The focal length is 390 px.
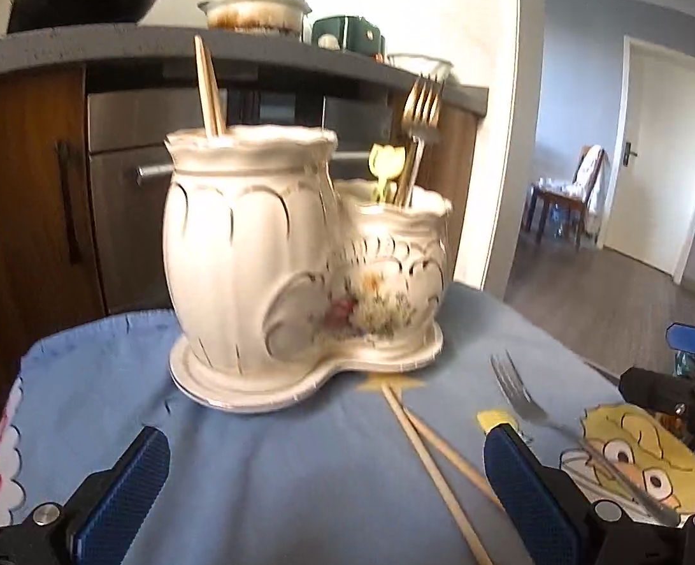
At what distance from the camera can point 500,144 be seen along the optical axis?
1.050m

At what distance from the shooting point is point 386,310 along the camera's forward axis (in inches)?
8.63

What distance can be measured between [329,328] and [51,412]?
6.80 inches

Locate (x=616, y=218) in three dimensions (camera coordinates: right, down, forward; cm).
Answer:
(251.8, -66.4, 302.2)

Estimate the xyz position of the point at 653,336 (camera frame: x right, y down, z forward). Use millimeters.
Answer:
(1629, 230, 1600)

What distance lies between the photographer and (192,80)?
18.33 inches

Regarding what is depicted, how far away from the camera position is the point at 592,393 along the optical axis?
0.257 m

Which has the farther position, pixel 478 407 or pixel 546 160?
pixel 546 160

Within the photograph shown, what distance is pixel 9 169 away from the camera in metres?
0.305

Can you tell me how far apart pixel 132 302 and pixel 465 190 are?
0.989 metres

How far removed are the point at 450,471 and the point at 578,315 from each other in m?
1.856

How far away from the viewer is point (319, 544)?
0.140m

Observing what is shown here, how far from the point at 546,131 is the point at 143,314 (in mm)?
3765

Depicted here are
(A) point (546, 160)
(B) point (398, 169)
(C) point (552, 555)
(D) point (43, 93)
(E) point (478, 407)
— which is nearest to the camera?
(C) point (552, 555)

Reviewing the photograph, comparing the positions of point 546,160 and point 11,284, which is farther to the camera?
point 546,160

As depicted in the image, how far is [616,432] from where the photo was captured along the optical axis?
21.7cm

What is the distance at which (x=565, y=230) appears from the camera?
301.0 cm

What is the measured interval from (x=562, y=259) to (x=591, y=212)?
0.609 m

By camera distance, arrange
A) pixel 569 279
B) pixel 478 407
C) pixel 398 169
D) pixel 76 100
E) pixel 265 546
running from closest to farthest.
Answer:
1. pixel 265 546
2. pixel 478 407
3. pixel 398 169
4. pixel 76 100
5. pixel 569 279

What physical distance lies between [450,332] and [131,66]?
19.38 inches

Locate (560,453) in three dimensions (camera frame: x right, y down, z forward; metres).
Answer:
(0.134, 0.101, 0.200)

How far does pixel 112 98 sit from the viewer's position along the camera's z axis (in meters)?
0.378

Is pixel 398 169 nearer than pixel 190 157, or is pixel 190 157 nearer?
pixel 190 157
